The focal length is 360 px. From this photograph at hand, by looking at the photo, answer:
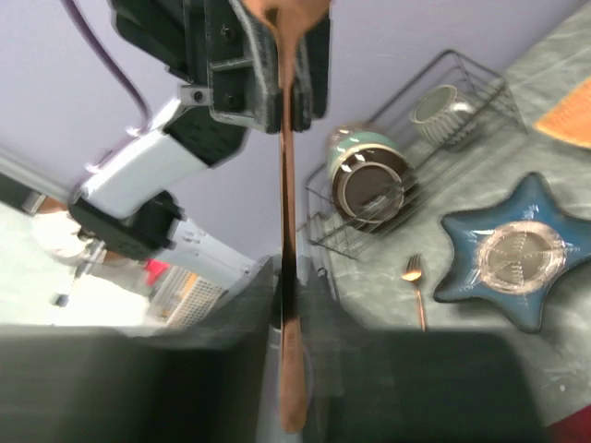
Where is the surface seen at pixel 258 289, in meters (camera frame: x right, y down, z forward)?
(-0.013, 0.020, 0.106)

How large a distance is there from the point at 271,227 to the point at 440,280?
51.0 cm

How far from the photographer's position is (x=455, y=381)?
31 millimetres

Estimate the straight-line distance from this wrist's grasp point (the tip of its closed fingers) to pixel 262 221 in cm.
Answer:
77.9

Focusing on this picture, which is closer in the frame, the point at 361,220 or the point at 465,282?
the point at 465,282

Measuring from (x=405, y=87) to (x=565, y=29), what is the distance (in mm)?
278

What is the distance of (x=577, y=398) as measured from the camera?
0.361 metres

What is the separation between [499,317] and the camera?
0.462 meters

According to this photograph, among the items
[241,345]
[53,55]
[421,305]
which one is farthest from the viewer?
[53,55]

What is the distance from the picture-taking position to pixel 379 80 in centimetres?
72.9

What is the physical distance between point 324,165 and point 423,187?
0.244 meters

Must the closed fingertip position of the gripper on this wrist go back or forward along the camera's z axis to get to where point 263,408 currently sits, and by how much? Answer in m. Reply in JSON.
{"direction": "back", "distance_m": 0.047}

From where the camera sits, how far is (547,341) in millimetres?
409

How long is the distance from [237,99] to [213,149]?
0.512 feet

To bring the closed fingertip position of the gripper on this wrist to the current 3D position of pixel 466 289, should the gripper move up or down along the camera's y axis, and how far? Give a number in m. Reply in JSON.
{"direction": "down", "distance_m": 0.077}

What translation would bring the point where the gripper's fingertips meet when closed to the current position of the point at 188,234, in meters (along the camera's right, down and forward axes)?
(-0.156, 0.003, 0.366)

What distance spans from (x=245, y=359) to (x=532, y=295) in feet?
1.510

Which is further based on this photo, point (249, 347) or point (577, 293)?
point (577, 293)

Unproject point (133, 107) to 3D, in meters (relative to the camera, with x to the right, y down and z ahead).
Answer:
(-0.341, -0.226, 0.729)

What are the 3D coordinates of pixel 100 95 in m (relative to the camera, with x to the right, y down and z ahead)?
(-0.398, -0.244, 0.708)

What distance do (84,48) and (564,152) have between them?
0.812 meters

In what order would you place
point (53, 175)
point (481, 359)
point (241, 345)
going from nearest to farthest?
point (481, 359), point (241, 345), point (53, 175)

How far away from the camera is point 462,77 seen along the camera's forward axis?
724 mm

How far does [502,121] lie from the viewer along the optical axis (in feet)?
2.032

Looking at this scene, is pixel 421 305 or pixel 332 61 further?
pixel 332 61

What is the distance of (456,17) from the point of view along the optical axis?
66.4 cm

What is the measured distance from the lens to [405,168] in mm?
635
